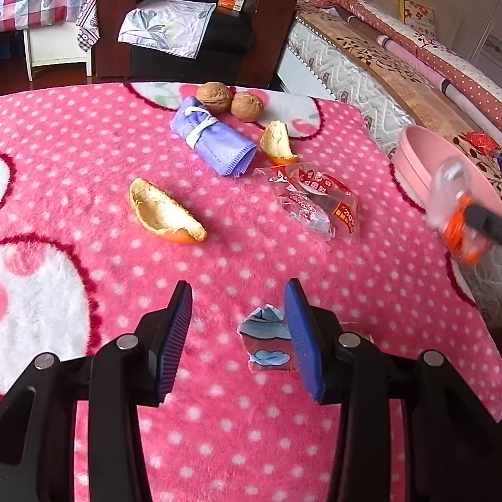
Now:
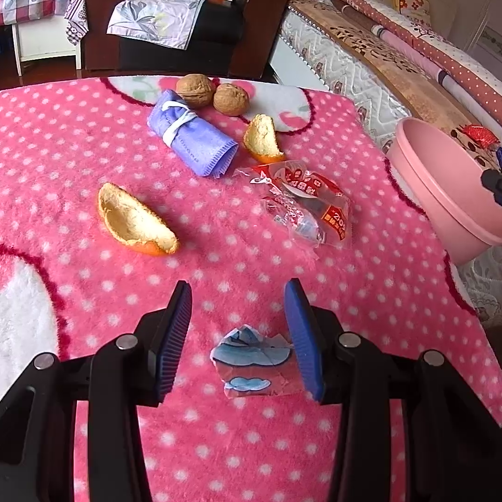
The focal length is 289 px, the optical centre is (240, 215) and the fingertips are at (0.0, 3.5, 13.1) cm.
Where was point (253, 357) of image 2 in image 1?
[276, 331]
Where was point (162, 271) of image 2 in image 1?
[189, 258]
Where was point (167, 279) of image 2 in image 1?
[194, 265]
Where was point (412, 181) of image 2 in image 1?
[415, 183]
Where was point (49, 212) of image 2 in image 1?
[80, 204]
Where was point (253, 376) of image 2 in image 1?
[276, 348]
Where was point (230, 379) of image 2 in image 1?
[255, 351]
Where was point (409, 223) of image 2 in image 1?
[412, 222]
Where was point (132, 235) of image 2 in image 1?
[162, 226]
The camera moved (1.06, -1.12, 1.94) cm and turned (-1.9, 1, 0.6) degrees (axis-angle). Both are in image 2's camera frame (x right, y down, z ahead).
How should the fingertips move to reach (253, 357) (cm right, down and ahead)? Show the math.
Same point in image 1: (276, 331)
Lens distortion: too large to triangulate
Estimated depth ≈ 12.4 cm
Right of the camera ≈ 0.6 cm
Down from the camera ≈ 6.7 cm
Offset = (right, down, depth) − fingertips = (0.6, 6.7, 12.4) − (0.0, 3.5, 13.1) = (0.6, 3.2, -0.7) cm
Between the fingers? no
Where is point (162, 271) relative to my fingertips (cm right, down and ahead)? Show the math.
Same point in image 1: (189, 258)
Lens distortion: too large to triangulate
Estimated depth ≈ 16.9 cm
Right of the camera ≈ -4.8 cm
Down from the camera ≈ 3.4 cm
Offset = (right, down, depth) − fingertips = (-4.8, 3.4, 16.9) − (0.0, 3.5, 13.1) = (-4.8, -0.1, 3.8) cm
Between the fingers? no
